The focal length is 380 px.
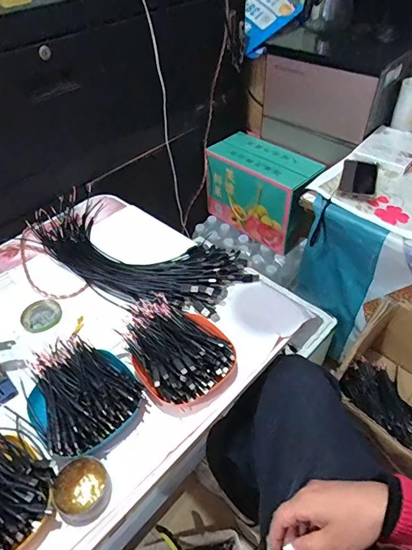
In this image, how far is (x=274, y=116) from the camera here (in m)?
1.09

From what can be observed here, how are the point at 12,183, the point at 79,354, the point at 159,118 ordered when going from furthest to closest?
the point at 159,118 → the point at 12,183 → the point at 79,354

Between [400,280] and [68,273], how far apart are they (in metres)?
0.66

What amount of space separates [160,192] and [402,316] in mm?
679

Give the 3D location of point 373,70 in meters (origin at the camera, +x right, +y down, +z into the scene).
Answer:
(0.393, -0.480, 0.890)

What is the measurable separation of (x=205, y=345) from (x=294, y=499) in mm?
206

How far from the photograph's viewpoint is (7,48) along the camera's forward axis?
742 millimetres

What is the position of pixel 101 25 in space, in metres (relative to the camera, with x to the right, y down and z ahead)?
(-0.209, -0.499, 0.758)

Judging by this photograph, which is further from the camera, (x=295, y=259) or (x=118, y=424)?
(x=295, y=259)

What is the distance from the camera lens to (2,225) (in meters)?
0.85

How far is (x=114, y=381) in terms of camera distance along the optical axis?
0.51 metres

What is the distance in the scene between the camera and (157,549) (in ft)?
2.68

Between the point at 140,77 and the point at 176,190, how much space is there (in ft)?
1.11

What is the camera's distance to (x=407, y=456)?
1.932ft

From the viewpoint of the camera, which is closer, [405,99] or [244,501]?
[244,501]

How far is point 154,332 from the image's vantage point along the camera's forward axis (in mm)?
546

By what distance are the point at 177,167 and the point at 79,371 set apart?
0.71 meters

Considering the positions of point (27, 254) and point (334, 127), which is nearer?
point (27, 254)

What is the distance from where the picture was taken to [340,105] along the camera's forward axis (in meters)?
0.95

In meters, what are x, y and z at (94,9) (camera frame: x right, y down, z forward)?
(-0.217, -0.517, 0.739)

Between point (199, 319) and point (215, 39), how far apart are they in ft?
2.40

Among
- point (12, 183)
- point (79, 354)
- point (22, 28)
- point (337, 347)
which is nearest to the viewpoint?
point (79, 354)

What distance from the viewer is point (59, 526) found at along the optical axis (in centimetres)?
43.6
